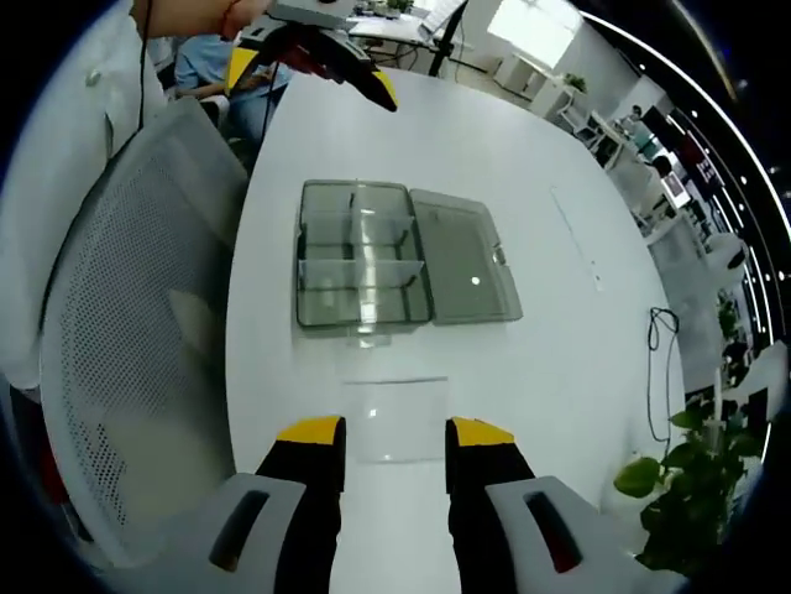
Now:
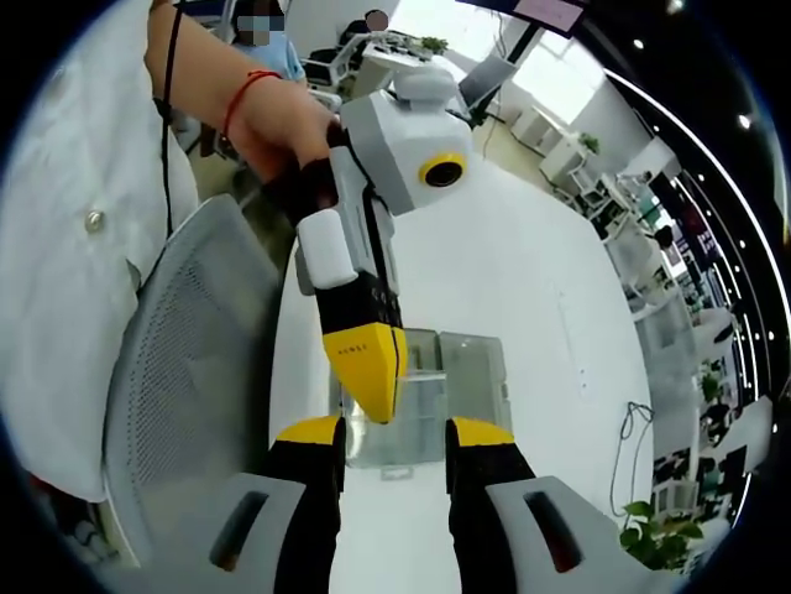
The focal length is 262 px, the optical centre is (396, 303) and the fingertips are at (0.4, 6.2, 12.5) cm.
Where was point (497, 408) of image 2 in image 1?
[494, 271]
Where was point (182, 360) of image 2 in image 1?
[141, 246]
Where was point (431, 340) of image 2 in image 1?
[402, 198]
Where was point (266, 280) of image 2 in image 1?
[234, 178]
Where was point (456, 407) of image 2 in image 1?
[443, 273]
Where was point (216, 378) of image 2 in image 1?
[176, 275]
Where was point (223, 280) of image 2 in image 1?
[189, 172]
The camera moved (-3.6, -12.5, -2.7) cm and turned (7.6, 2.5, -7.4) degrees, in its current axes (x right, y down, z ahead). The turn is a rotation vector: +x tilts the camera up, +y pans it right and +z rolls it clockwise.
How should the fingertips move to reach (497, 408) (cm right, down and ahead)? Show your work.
Same point in image 1: (494, 271)
Lens distortion: too large to triangulate
Estimated depth ≈ 33.0 cm
Right of the camera ≈ 14.3 cm
Down from the camera ≈ 15.0 cm
From the fingertips = (right, down, depth) - fingertips = (14.3, 15.0, 33.0) - (0.4, 6.2, 12.5) = (13.9, 8.8, 20.5) cm
Would the fingertips close on that exact spot? no
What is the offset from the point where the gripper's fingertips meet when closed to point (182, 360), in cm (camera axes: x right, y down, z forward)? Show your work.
Same point in image 1: (141, 246)
Lens distortion: too large to triangulate
Estimated depth ≈ 17.2 cm
Right of the camera ≈ -19.1 cm
Down from the camera ≈ 5.1 cm
From the fingertips = (right, down, depth) - fingertips = (-19.1, 5.1, 17.2) - (0.4, 6.2, 12.5) = (-19.5, -1.1, 4.7) cm
Would the fingertips close on that exact spot? no
